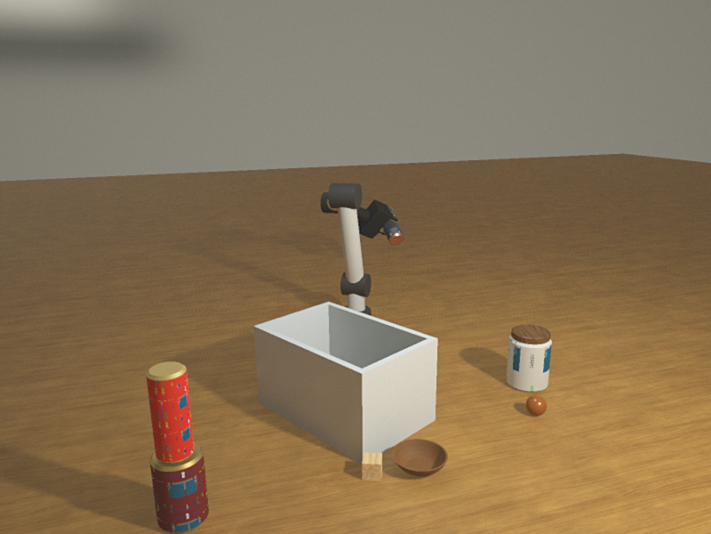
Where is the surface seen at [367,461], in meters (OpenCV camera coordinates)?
(0.020, 0.316, 0.940)

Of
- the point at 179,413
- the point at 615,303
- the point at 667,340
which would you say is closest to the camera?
the point at 179,413

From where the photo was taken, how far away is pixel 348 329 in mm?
1228

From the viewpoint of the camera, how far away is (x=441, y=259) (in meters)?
2.26

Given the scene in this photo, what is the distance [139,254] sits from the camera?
2.37 m

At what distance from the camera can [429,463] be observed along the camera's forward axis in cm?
97.9

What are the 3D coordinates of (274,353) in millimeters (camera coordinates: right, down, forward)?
(-156, 166, 1110)

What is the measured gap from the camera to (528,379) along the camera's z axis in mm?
1208

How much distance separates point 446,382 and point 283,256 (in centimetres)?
119.7

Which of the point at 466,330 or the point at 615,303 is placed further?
the point at 615,303

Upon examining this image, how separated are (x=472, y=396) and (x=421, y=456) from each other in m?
0.25

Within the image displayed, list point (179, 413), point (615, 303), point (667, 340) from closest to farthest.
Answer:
point (179, 413)
point (667, 340)
point (615, 303)

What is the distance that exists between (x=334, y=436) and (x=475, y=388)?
1.207ft

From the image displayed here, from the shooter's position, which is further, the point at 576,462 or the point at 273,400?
the point at 273,400

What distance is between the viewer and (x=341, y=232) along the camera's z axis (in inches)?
59.09

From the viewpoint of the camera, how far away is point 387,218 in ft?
6.11

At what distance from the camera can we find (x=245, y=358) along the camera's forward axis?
1.40 metres

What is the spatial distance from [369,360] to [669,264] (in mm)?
1496

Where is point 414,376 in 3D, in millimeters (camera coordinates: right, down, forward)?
(107, 198, 1042)

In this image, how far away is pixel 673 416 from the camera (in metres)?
1.12

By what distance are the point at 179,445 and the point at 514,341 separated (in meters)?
0.71

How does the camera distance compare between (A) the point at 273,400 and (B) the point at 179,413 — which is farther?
(A) the point at 273,400

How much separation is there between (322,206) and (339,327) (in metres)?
0.62
